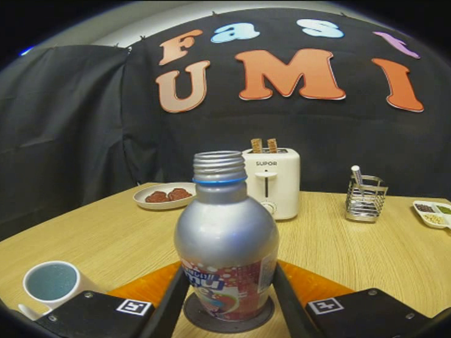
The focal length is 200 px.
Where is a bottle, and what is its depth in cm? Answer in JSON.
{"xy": [226, 236], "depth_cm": 10.2}
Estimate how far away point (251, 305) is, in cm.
12.9
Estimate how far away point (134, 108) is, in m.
0.800
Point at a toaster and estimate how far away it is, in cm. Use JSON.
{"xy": [274, 181], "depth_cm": 38.8}
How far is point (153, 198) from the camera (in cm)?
55.5
